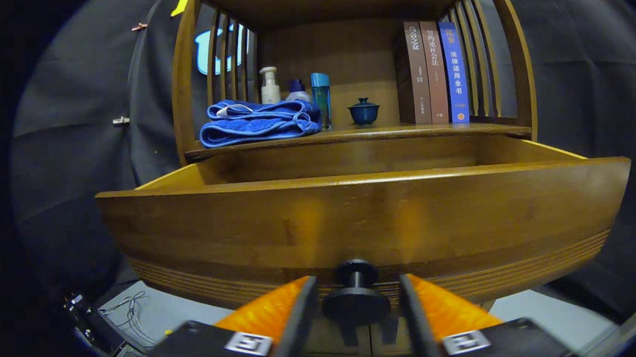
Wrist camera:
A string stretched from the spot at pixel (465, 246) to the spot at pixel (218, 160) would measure 375 mm.
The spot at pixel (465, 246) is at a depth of 123 mm.
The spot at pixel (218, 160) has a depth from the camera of 381 mm.
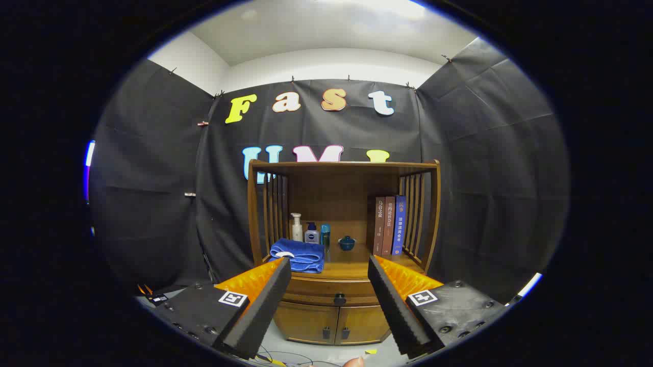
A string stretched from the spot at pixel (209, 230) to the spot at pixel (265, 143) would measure 921 mm.
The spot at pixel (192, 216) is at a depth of 948 mm.
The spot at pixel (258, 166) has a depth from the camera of 457 mm.
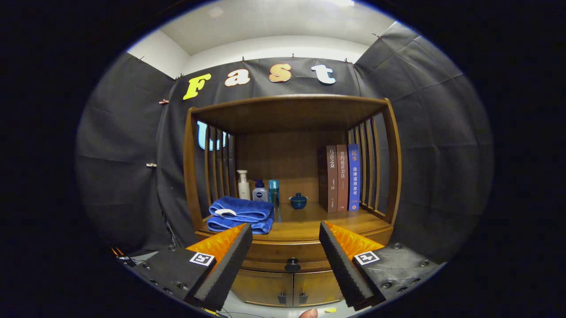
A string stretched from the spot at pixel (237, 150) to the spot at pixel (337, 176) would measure 461 mm.
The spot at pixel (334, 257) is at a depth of 82 mm.
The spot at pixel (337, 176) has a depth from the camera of 466 mm.
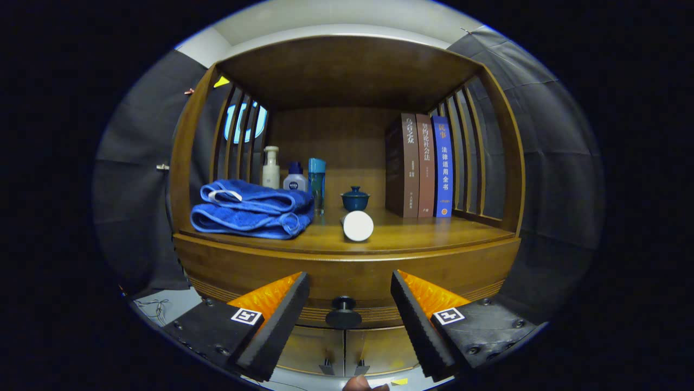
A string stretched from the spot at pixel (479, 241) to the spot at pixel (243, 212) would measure 312 mm.
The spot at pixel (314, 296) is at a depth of 166 mm.
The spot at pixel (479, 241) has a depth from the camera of 184 mm.
